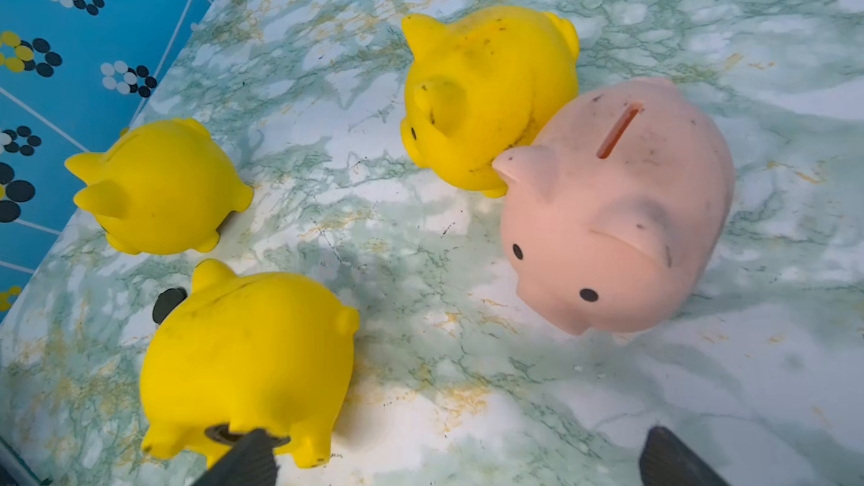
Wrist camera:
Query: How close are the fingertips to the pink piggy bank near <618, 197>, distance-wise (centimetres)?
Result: 10.9 centimetres
